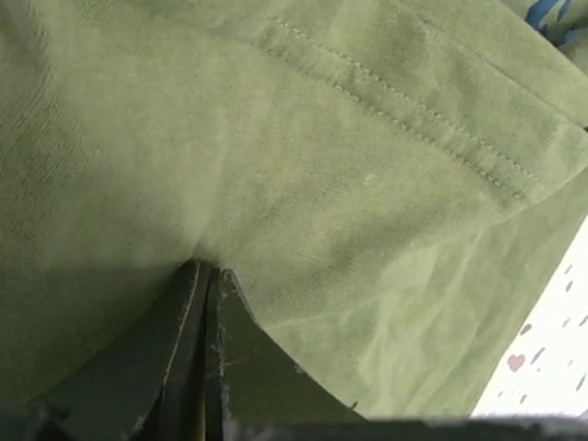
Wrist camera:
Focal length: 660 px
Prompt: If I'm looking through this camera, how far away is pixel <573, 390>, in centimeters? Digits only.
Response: 53.5

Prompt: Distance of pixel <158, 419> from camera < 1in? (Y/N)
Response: N

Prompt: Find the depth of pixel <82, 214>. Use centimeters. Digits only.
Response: 11.0

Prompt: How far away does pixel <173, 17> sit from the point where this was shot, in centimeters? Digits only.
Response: 10.9

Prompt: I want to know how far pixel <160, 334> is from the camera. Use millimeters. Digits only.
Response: 101

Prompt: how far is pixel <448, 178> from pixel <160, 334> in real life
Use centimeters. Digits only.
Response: 10.3

